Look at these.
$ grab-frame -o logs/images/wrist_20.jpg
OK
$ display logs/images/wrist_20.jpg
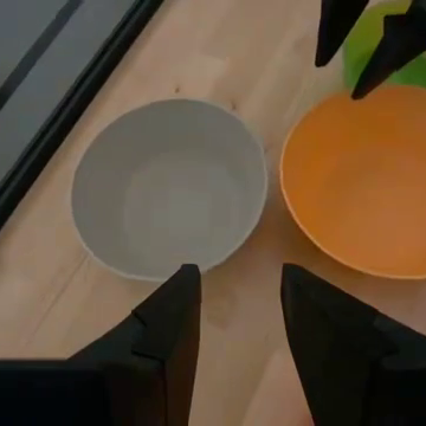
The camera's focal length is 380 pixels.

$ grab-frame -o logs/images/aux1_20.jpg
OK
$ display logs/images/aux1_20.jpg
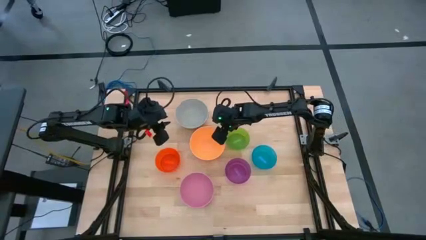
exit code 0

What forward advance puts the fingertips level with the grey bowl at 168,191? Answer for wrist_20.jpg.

Around 27.0 centimeters

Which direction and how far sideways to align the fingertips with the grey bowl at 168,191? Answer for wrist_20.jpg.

Left 5.2 centimeters

